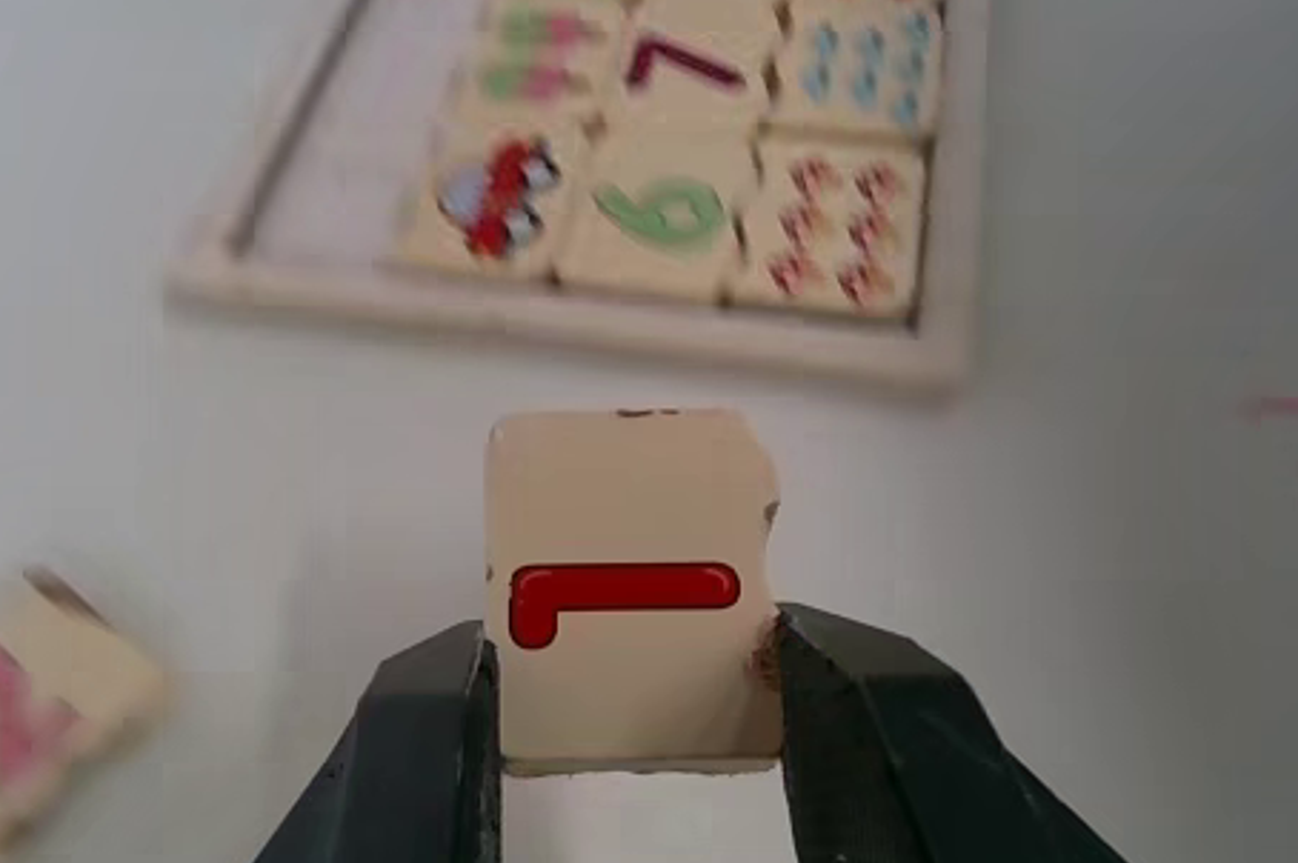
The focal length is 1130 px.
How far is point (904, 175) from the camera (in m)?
0.182
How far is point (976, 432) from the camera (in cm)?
16.2
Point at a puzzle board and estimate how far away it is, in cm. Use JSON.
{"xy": [584, 321], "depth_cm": 17.3}
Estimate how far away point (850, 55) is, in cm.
19.7
